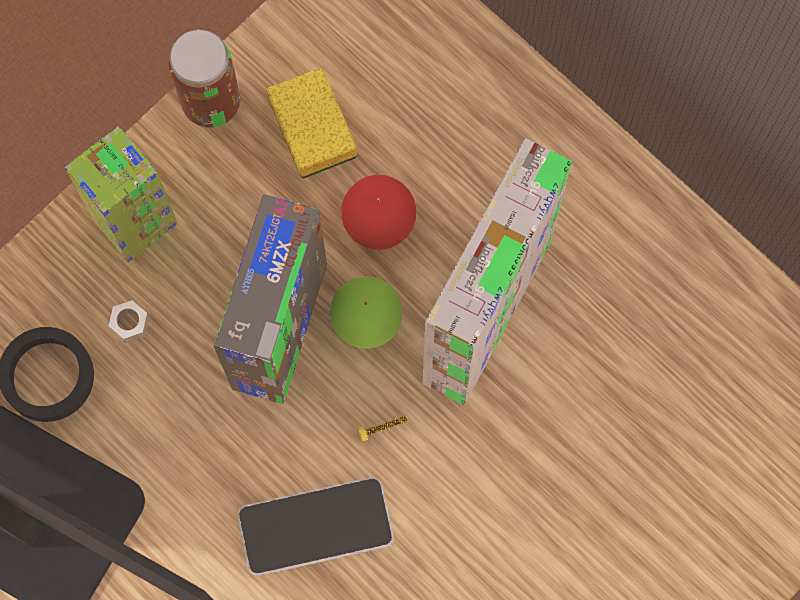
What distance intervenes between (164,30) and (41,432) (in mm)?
1058

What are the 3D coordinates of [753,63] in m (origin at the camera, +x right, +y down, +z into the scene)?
(0.375, -0.251, 2.032)

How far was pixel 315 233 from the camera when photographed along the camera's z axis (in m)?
1.967

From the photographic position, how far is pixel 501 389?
2.108 meters

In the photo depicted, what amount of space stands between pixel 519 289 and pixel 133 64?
113.1 cm

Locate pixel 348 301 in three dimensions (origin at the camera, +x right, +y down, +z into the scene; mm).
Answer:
(-55, 2, 2062)

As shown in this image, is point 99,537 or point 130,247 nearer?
point 99,537

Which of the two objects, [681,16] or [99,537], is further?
[681,16]

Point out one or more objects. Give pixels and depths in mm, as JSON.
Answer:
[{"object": "sponge", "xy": [312, 123], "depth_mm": 2150}, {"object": "box", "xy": [122, 193], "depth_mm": 1970}]

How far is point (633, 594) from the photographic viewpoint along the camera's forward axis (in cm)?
205.2

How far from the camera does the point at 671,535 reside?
2.067 m

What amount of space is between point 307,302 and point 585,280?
1.042ft

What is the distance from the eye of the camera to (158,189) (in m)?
2.021

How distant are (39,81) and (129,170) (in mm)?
1044

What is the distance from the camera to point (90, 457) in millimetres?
2081

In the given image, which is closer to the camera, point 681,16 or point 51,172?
point 681,16

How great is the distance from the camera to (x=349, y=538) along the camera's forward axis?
205.9cm

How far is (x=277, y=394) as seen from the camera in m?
2.056
